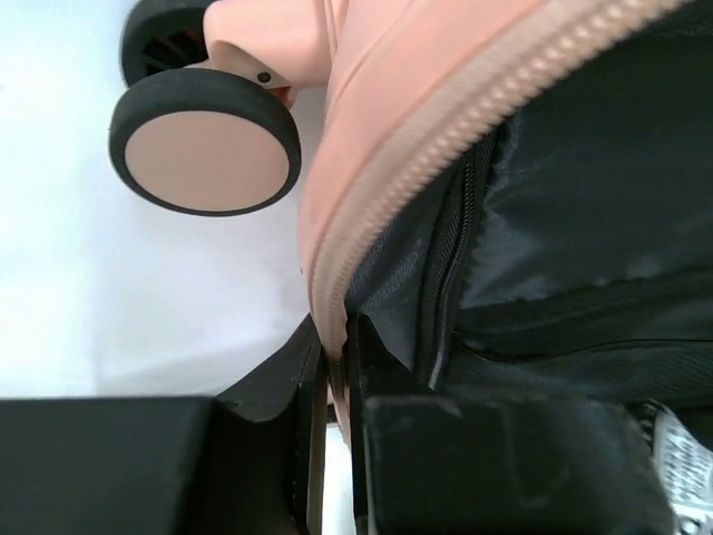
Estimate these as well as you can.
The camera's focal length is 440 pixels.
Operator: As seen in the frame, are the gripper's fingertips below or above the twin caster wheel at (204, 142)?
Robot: The gripper's fingertips appear below the twin caster wheel at (204, 142) in the frame.
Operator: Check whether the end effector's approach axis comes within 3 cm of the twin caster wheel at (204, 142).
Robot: No.
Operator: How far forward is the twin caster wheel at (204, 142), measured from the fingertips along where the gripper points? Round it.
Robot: Looks like 2 in.
